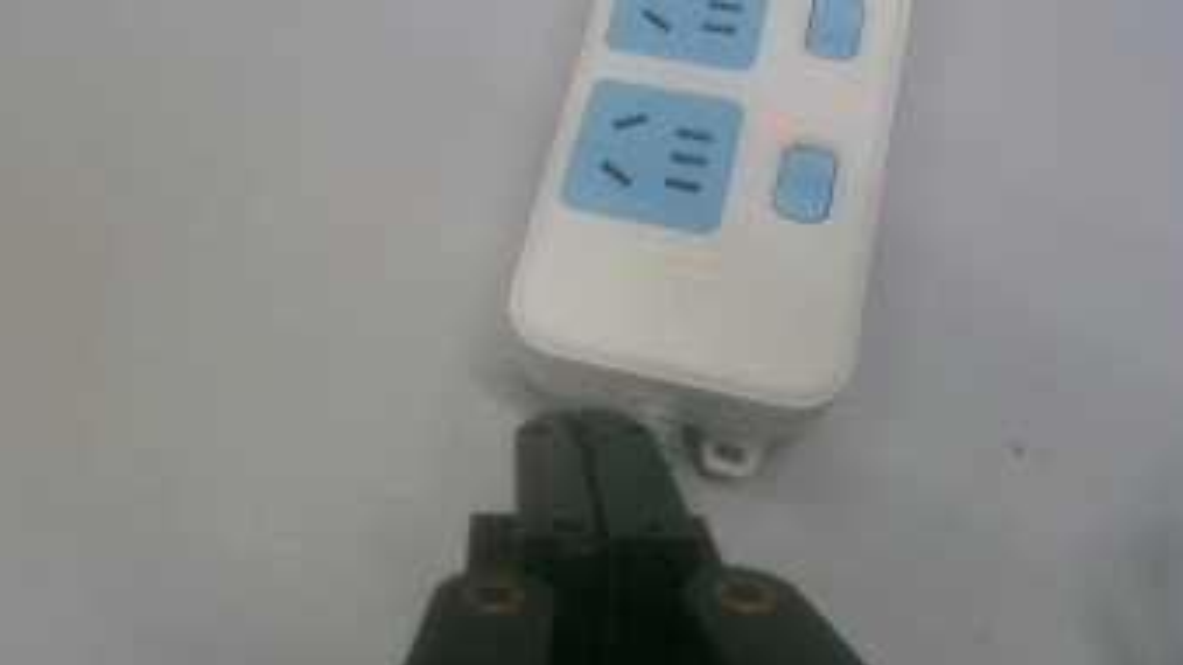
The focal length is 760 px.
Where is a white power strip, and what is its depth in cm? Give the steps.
Position in the image: (687, 292)
Edge pixels: (542, 196), (870, 247)
Size in the image = sqrt((870 - 542)**2 + (247 - 196)**2) = 332 px
Actual size ~ 6.8 cm
Distance from the camera = focal length * actual size / size in the image = 760 * 6.8 / 332 = 15.6 cm
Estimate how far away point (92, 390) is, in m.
0.190
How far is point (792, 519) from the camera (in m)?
0.168
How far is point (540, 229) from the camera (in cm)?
16.1
